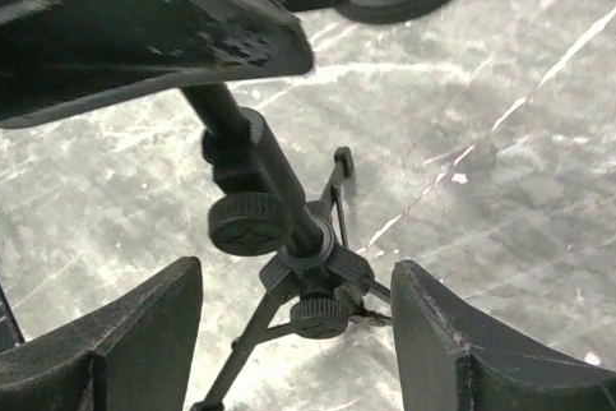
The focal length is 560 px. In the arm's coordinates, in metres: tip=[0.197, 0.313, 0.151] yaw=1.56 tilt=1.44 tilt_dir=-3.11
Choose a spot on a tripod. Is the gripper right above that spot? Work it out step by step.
Tripod: at (265, 222)
Where the gripper would land: (401, 392)
Gap right in the image ≈ -0.006 m
Gap up in the image ≈ 0.011 m
Image right, in the arm's axes = (cos(yaw), sin(yaw)) = (cos(1.56), sin(1.56)) = (0.011, 1.000)
Image up, in the arm's axes = (-sin(yaw), cos(yaw)) = (-1.000, 0.011)
Move = gap right × image right + gap up × image up = -0.006 × (0.011, 1.000) + 0.011 × (-1.000, 0.011) = (-0.011, -0.006) m
Goal = tip + move = (0.197, 0.313) + (-0.011, -0.006) = (0.186, 0.307) m
Length of the move = √((-0.011)² + (-0.006)²) = 0.013 m
Lined up (within 0.02 m)? 0.013 < 0.02, so yes
